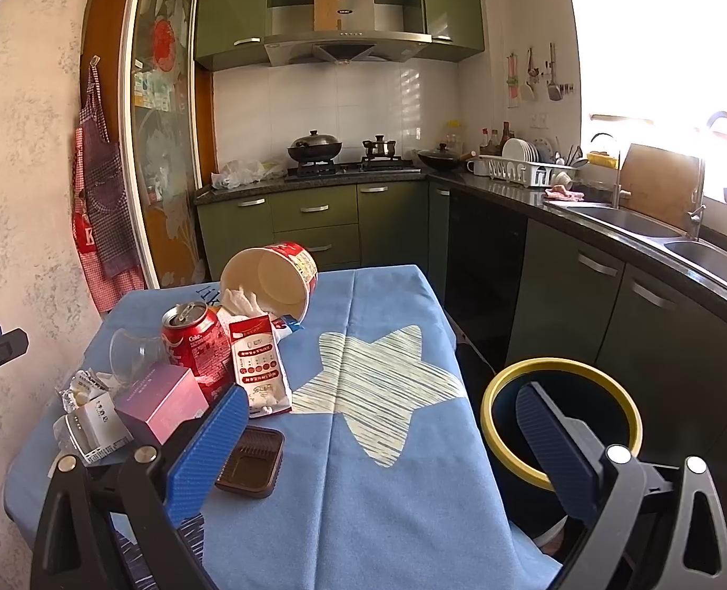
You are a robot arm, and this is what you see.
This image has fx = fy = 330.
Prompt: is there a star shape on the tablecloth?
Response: yes, there's a big pale star on it.

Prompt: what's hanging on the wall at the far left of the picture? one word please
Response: apron

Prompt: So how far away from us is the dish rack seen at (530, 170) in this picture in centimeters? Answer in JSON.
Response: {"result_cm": 113.4}

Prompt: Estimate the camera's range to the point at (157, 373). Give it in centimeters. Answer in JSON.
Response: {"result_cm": 26.6}

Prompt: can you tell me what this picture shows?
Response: a kitchen with green cabinets, where two gripper arms reach toward a table covered in a blue cloth with empty packaging and other rubbish on it, next to a bin.

